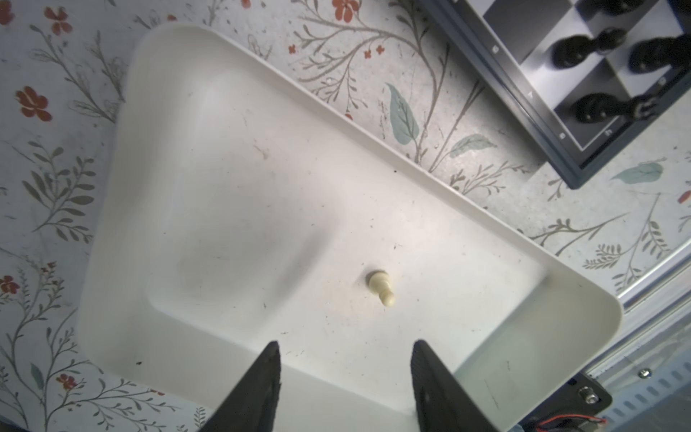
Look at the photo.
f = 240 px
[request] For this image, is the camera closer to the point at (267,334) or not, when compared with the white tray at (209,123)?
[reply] No
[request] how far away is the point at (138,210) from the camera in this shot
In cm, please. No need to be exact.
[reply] Approx. 13 cm
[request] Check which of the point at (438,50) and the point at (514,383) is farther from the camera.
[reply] The point at (514,383)
